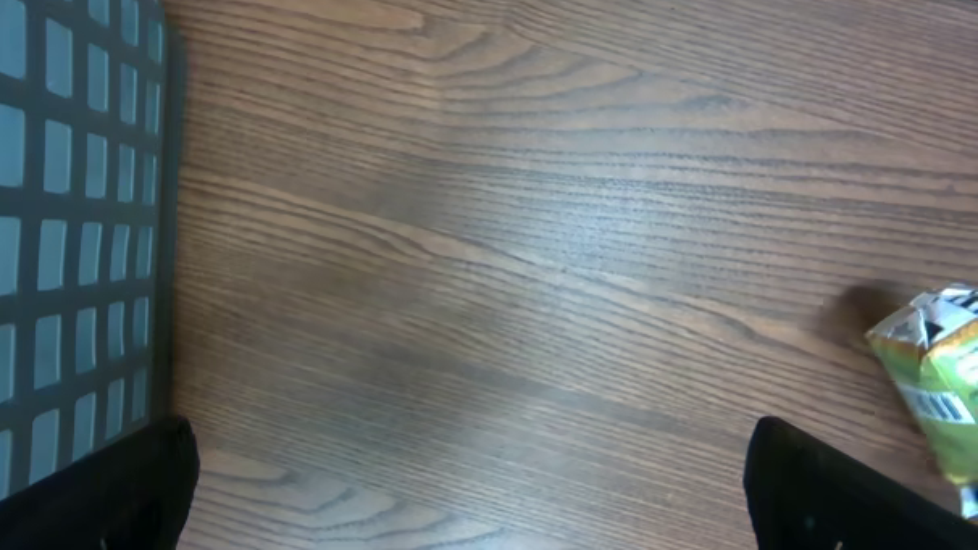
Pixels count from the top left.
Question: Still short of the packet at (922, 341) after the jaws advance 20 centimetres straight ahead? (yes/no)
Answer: No.

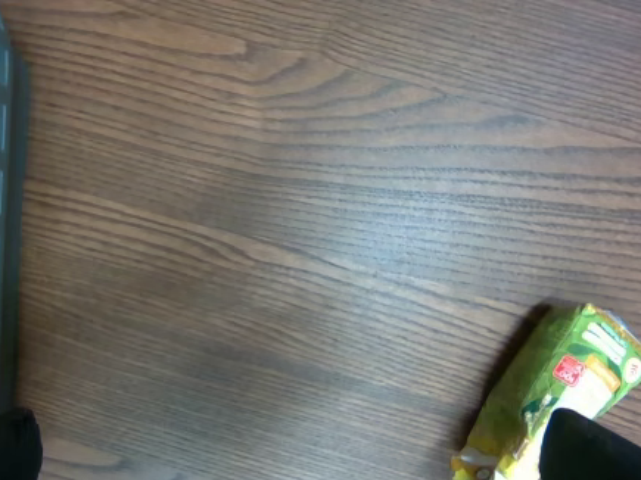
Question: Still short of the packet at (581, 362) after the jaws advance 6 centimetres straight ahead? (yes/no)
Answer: Yes.

